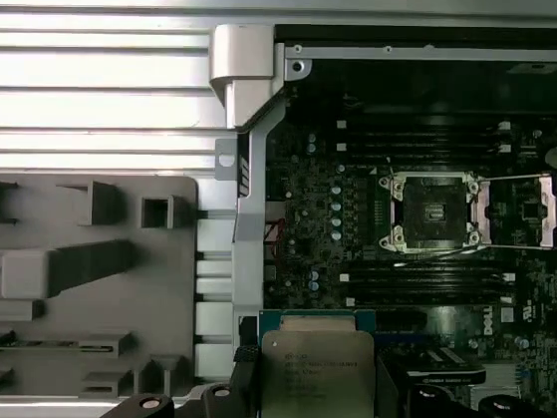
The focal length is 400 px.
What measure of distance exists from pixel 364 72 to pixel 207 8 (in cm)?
22.4

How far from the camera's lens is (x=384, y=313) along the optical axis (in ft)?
1.167

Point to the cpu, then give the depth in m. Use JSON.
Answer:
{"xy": [310, 383], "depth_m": 0.148}

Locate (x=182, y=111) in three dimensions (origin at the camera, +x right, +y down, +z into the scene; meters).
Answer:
(-0.093, -0.095, 0.387)

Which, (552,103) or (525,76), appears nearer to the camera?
(525,76)

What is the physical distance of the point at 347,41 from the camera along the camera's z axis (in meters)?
0.213

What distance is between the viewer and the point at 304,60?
8.50 inches

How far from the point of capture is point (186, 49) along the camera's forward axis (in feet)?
1.274

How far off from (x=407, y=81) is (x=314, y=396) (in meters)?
0.204

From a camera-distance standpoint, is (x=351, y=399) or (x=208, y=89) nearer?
(x=351, y=399)

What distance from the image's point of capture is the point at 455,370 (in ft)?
0.942

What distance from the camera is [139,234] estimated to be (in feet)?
1.243

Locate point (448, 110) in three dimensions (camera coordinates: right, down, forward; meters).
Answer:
(0.154, -0.089, 0.350)

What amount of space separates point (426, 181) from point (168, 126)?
25.0 cm

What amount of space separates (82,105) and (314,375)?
357mm

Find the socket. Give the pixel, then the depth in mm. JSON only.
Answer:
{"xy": [429, 213], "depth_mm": 356}

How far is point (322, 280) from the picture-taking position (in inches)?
14.12

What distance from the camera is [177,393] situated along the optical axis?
361 mm

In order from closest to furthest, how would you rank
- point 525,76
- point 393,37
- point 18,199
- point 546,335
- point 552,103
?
point 393,37
point 525,76
point 552,103
point 546,335
point 18,199
